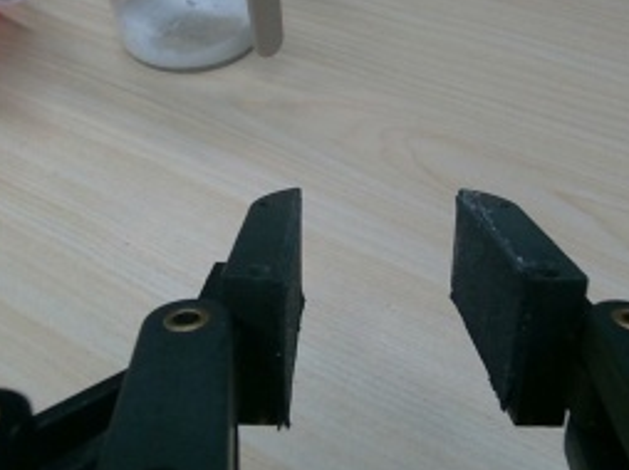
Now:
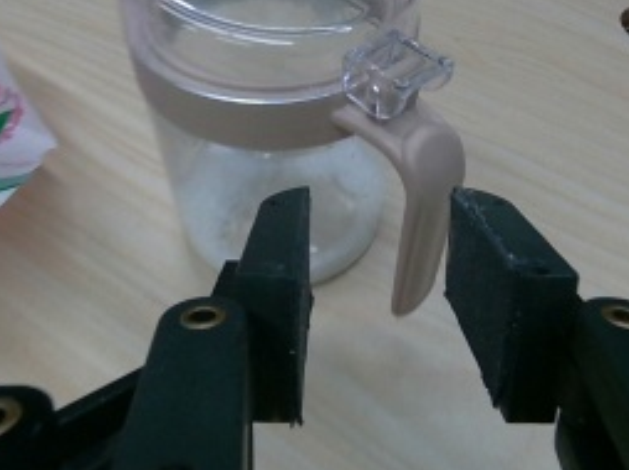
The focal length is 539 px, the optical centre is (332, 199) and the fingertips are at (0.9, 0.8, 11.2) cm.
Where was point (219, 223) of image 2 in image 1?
[148, 38]
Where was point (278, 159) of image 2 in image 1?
out of view
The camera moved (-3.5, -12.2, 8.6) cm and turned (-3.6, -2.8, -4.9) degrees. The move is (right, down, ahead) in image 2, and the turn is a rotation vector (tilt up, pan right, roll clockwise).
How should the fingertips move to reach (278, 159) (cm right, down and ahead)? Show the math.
Match in image 1: out of view, so can't triangulate
Estimated depth ≈ 15.0 cm
Right of the camera = (x − centre x) × depth / focal length = (278 − 332) × 15.0 / 539 = -1.5 cm
Down from the camera = (y − centre y) × depth / focal length = (159 − 199) × 15.0 / 539 = -1.1 cm
Offset = (right, down, depth) − fingertips = (-1.5, -1.1, 15.0) − (0.9, 0.8, 11.2) = (-2.4, -1.9, 3.8) cm
Between the fingers? no
